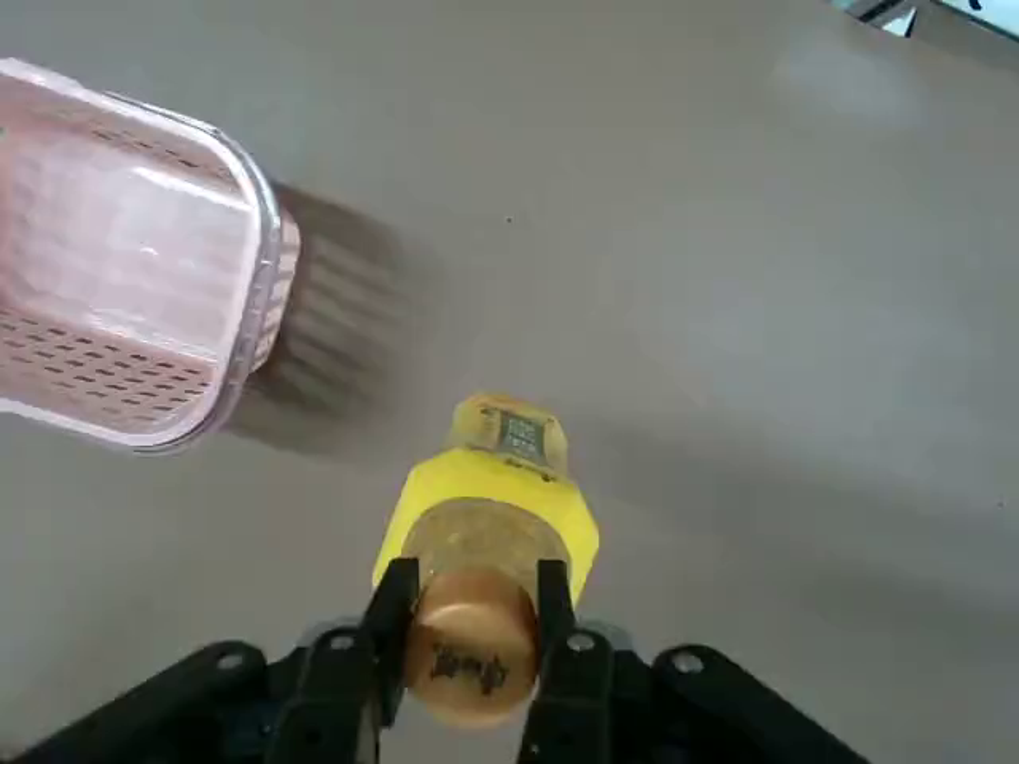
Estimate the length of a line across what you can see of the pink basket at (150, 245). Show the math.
Real span ≈ 19.9 cm
Edges: (149, 105), (149, 451)
Span in pixels = 451 − 105 = 346 px
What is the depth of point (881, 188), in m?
0.55
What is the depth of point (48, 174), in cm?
49.5
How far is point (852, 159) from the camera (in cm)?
54.7
